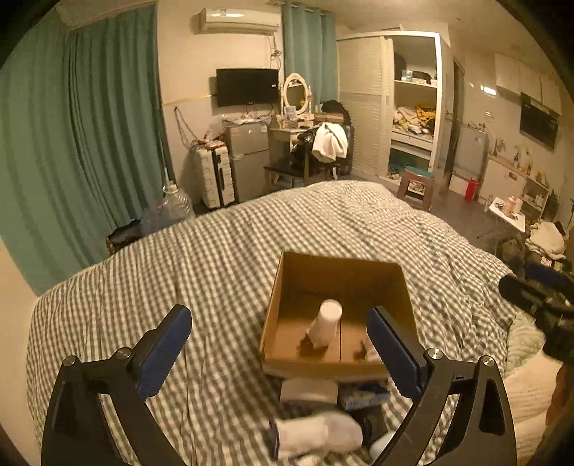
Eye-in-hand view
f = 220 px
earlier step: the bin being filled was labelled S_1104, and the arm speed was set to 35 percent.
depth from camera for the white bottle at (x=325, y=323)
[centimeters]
30
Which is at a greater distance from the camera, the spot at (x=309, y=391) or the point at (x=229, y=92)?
point at (x=229, y=92)
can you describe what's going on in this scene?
a black gripper is reaching over a bed with a striped cover, where an open box sits with a few small items in and around it. behind the bed there's a lived-in room with green curtains, a suitcase, a small table with a mirror and an open wardrobe. part of another dark robotic arm or gripper shows at the right edge.
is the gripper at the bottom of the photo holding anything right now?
no, its black jaws are open and don't seem to be gripping anything.
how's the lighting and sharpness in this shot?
evenly lit indoors, reasonably clear
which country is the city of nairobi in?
kenya
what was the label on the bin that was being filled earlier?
S_1104
